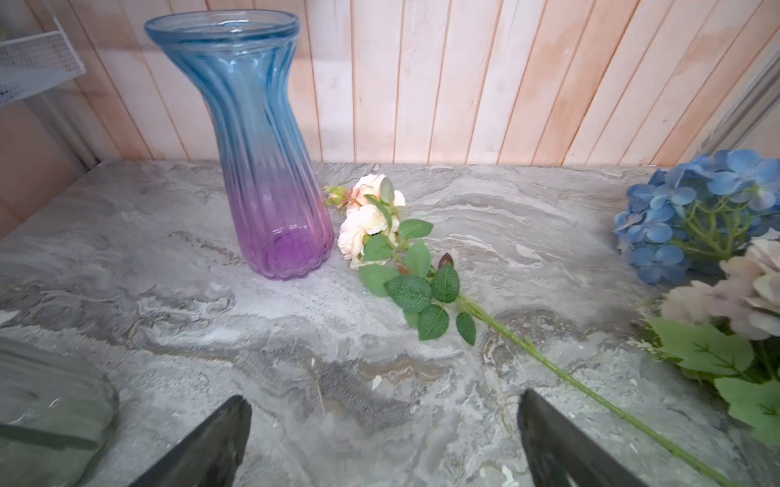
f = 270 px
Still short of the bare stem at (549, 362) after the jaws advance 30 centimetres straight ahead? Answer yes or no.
No

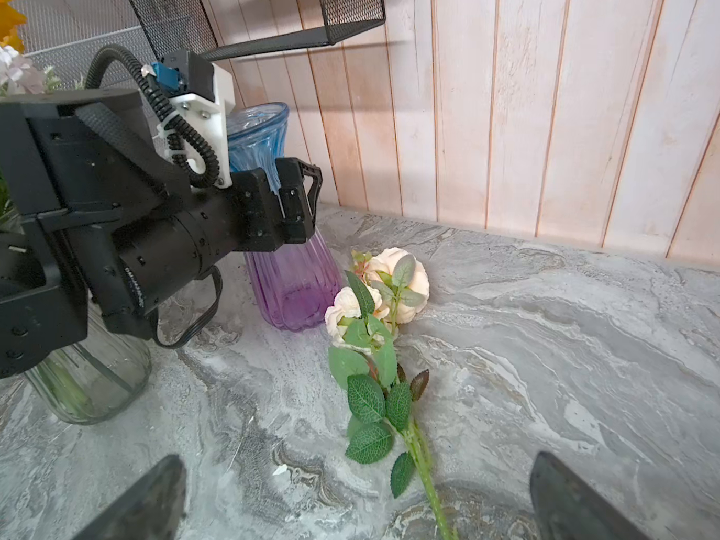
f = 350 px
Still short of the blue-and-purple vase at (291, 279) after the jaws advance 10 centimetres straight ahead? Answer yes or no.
Yes

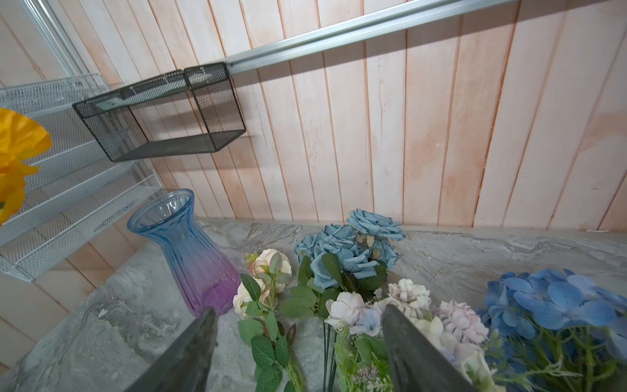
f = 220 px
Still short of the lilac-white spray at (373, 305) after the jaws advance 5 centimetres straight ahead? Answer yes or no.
Yes

